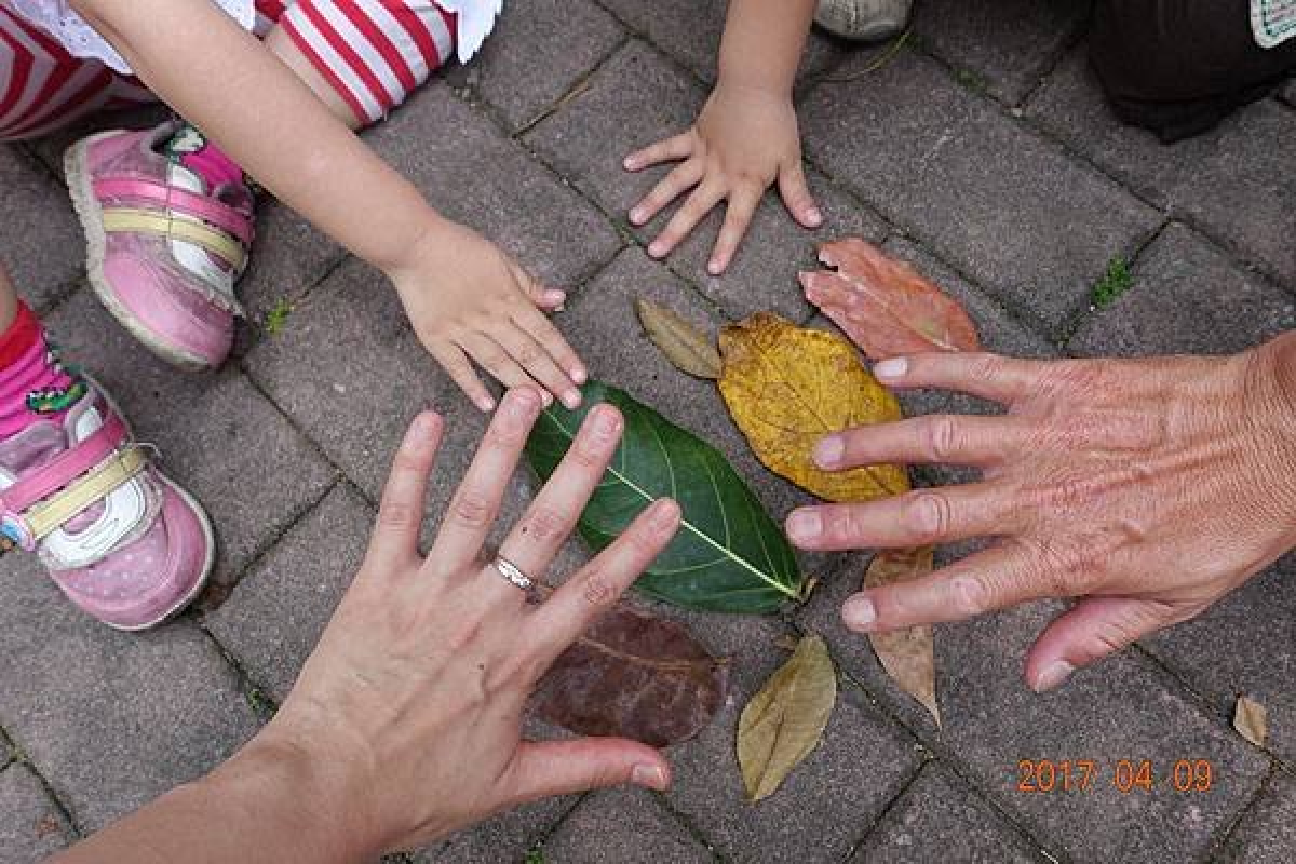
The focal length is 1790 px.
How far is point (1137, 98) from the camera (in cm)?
95.2
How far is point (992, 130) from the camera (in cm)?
98.0
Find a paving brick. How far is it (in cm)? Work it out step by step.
Position in the image: (975, 186)
Edge pixels: (811, 91), (1104, 264)
Size in pixels = sqrt((1104 - 811)^2 + (264 - 91)^2) = 340 px
True size: about 18.3 cm
Distance = focal length * true size / size in pixels = 1790 * 18.3 / 340 = 96.3 cm
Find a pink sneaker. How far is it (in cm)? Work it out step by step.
Position in the image: (160, 243)
Edge pixels: (106, 132), (219, 363)
Size in pixels = sqrt((219 - 106)^2 + (363 - 132)^2) = 257 px
True size: about 13.6 cm
Distance = focal length * true size / size in pixels = 1790 * 13.6 / 257 = 94.7 cm
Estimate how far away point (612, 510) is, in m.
0.866
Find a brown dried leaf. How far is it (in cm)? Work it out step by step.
Position in the image: (633, 681)
Edge pixels: (538, 685), (726, 679)
Size in pixels = sqrt((726 - 538)^2 + (685 - 679)^2) = 188 px
True size: about 9.0 cm
Distance = focal length * true size / size in pixels = 1790 * 9.0 / 188 = 85.7 cm
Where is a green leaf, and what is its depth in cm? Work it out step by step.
Position in the image: (705, 495)
Edge pixels: (551, 407), (787, 599)
Size in pixels = sqrt((787 - 551)^2 + (599 - 407)^2) = 304 px
True size: about 14.7 cm
Distance = focal length * true size / size in pixels = 1790 * 14.7 / 304 = 86.6 cm
